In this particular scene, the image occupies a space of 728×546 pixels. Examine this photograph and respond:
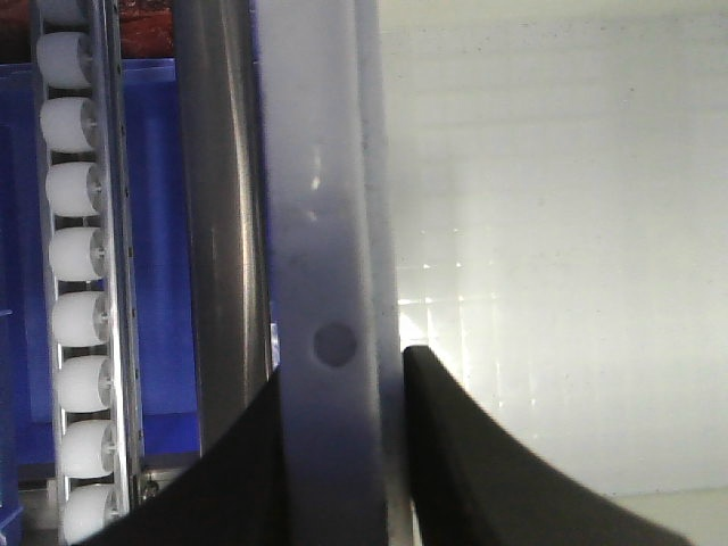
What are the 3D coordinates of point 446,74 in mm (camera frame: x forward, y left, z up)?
(307, -52, 96)

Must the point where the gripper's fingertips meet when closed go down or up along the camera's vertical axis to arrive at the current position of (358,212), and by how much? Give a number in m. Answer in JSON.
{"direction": "up", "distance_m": 0.036}

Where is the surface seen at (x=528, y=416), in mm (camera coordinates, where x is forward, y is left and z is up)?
(300, -94, -88)

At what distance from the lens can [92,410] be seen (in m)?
0.316

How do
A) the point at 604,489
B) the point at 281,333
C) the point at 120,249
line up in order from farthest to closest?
1. the point at 120,249
2. the point at 604,489
3. the point at 281,333

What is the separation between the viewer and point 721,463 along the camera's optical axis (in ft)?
0.971

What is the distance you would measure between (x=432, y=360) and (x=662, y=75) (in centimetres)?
27.5

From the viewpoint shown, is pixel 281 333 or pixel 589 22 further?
pixel 589 22

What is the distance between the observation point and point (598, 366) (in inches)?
11.85

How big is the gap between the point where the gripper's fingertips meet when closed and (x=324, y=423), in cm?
3.8

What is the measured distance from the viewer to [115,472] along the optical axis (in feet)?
1.055

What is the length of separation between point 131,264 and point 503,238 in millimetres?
222

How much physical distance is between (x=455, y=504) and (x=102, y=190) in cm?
30.5

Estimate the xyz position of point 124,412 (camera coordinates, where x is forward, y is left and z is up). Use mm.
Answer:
(324, 129, -93)

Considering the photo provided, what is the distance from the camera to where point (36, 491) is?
1.142ft

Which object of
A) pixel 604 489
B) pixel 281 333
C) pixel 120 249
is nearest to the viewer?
pixel 281 333

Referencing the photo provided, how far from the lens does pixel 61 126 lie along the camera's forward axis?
1.038ft

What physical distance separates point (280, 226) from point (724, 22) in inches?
13.00

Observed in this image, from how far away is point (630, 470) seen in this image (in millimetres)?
298

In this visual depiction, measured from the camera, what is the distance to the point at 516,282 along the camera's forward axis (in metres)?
0.302

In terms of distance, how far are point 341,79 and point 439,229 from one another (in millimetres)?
227

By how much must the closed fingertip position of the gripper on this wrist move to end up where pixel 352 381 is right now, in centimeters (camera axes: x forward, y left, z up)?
(-3.8, 0.0, 1.1)

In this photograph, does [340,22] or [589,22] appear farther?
[589,22]

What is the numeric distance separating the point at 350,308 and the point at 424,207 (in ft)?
0.748

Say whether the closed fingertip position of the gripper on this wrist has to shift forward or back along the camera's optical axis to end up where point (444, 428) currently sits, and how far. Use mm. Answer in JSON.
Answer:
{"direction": "back", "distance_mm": 35}

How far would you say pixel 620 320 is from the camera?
0.989 ft
